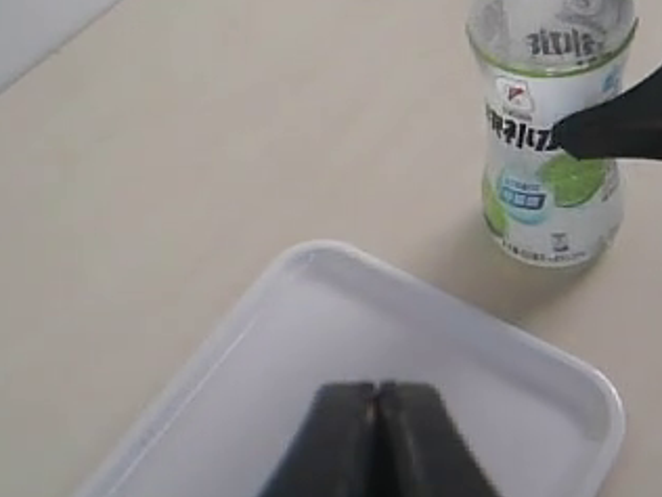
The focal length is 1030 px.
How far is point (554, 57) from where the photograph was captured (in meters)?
0.393

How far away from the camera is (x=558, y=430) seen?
1.530 ft

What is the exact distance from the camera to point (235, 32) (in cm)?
65.6

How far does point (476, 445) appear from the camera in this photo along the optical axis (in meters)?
0.470

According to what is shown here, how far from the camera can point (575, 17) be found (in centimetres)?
38.2

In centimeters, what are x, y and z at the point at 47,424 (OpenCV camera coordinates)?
(-13.6, 8.4, 51.2)

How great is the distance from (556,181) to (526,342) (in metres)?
0.082

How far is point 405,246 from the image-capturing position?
539mm

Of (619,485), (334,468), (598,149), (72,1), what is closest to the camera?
(334,468)

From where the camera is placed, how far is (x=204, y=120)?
0.614 metres

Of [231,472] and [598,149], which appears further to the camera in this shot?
[231,472]

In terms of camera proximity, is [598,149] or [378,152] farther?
[378,152]

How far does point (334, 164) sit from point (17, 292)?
0.601ft

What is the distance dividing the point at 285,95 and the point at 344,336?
6.86 inches

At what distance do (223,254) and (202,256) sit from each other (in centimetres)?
1.1

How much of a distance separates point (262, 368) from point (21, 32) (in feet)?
0.934

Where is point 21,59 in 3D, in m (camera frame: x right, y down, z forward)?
(-0.195, -0.120, 0.658)

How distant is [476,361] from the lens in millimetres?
493

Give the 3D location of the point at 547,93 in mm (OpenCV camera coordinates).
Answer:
(87, -62, 406)

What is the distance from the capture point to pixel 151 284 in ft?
1.805

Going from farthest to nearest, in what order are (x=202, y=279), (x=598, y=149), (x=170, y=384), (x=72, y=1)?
(x=72, y=1), (x=202, y=279), (x=170, y=384), (x=598, y=149)

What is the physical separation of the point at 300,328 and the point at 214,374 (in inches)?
1.87

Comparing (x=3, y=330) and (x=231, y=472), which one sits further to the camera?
(x=3, y=330)
